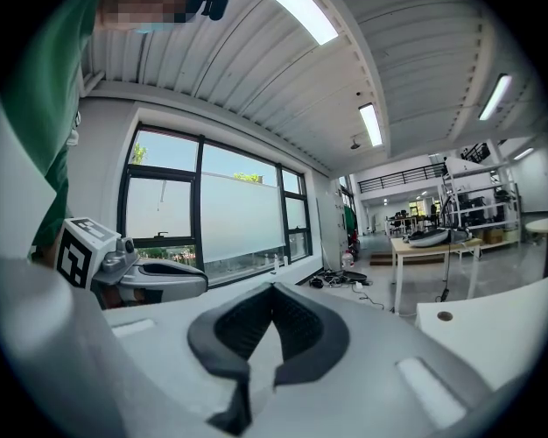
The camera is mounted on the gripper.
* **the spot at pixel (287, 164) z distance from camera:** 9.4 ft
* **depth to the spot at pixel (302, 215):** 10.6 ft
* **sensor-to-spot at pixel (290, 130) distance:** 7.1 ft
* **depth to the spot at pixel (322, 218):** 9.9 ft
